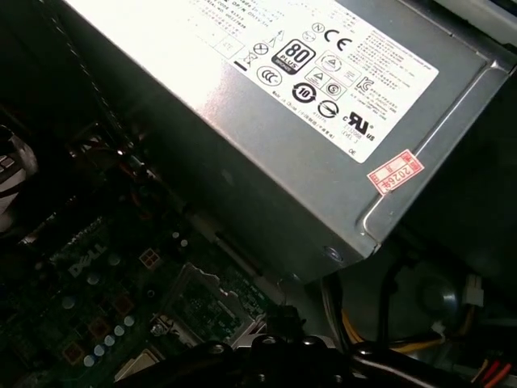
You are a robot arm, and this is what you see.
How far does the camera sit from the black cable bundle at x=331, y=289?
195 mm
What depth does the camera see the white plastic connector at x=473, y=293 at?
210 mm
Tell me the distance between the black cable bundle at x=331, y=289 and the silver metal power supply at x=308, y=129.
135 mm
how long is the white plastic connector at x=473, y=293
20 mm
